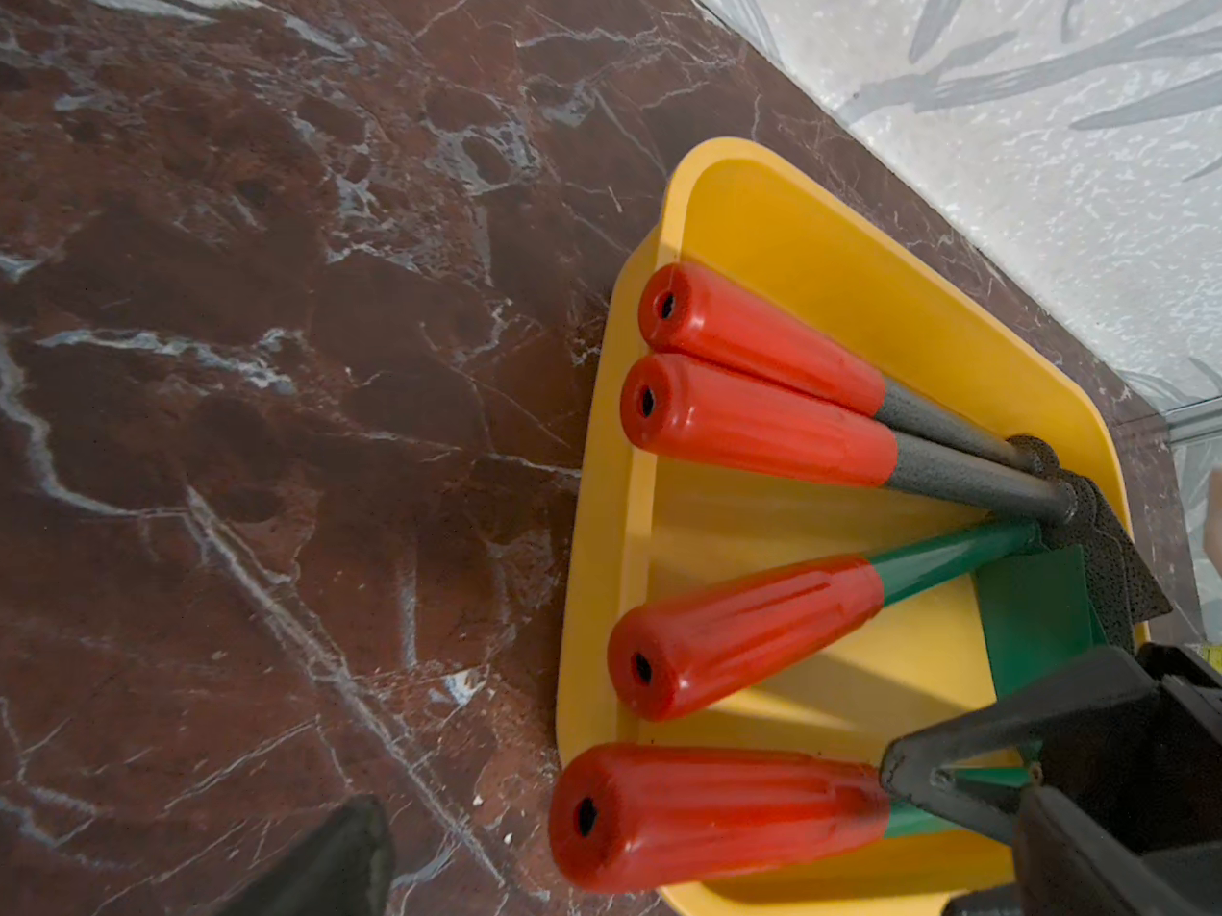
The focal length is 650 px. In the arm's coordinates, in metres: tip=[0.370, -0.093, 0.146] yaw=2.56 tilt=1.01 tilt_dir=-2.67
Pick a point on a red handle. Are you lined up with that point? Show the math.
Red handle: pixel (657, 813)
Spot straight below the gripper: (560, 800)
Error right in the image ~ 0.016 m
Error up in the image ~ -0.002 m
Image right, in the arm's axes = (cos(yaw), sin(yaw)) = (cos(2.56), sin(2.56)) = (-0.836, 0.549)
Image up, in the arm's axes = (-sin(yaw), cos(yaw)) = (-0.549, -0.836)
Move = error right * image right + error up * image up = 0.016 * (-0.836, 0.549) + (-0.002) * (-0.549, -0.836) = (-0.012, 0.010) m
Goal = tip + move = (0.370, -0.093) + (-0.012, 0.010) = (0.358, -0.083) m
Length of the move = sqrt((-0.012)**2 + 0.010**2) = 0.016 m
Lined up (within 0.02 m)? 0.016 < 0.02, so yes
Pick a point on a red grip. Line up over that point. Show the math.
Red grip: pixel (695, 645)
Spot straight below the gripper: (560, 800)
Error right in the image ~ 0.028 m
Error up in the image ~ 0.029 m
Image right, in the arm's axes = (cos(yaw), sin(yaw)) = (cos(2.56), sin(2.56)) = (-0.836, 0.549)
Image up, in the arm's axes = (-sin(yaw), cos(yaw)) = (-0.549, -0.836)
Move = error right * image right + error up * image up = 0.028 * (-0.836, 0.549) + 0.029 * (-0.549, -0.836) = (-0.039, -0.009) m
Goal = tip + move = (0.370, -0.093) + (-0.039, -0.009) = (0.331, -0.102) m
Length of the move = sqrt((-0.039)**2 + (-0.009)**2) = 0.040 m
Already lined up (within 0.02 m)? 0.040 >= 0.02, so no
